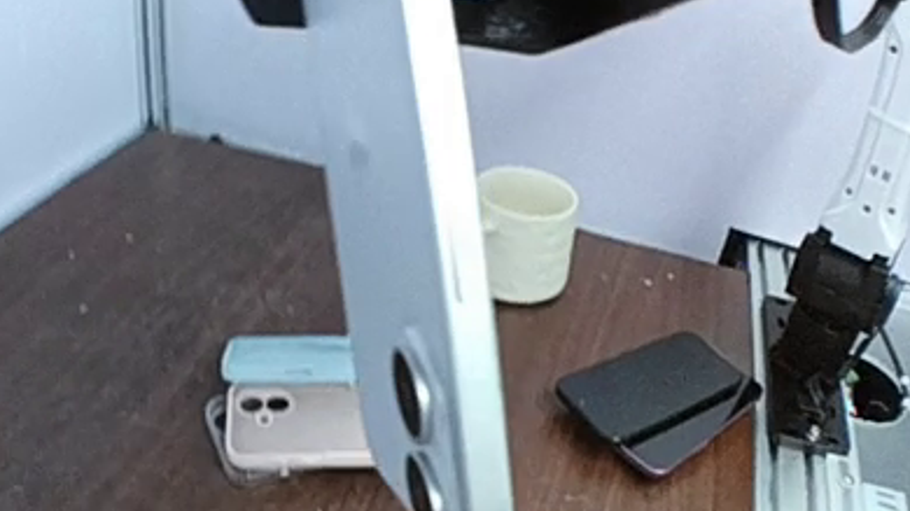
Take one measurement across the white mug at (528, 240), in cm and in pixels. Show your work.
Real size ≈ 12.2 cm
Edge pixels: (528, 169), (528, 304)
Size in the image = 304 − 169 = 135 px
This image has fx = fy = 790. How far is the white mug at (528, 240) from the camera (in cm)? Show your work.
Distance from the camera = focal length × real size ÷ size in the image = 790 × 12.2 ÷ 135 = 71.4 cm
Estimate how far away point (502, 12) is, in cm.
17.6
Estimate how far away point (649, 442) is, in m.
0.511
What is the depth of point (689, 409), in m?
0.535
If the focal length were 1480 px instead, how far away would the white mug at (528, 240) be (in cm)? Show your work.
Distance from the camera = focal length × real size ÷ size in the image = 1480 × 12.2 ÷ 135 = 133.7 cm
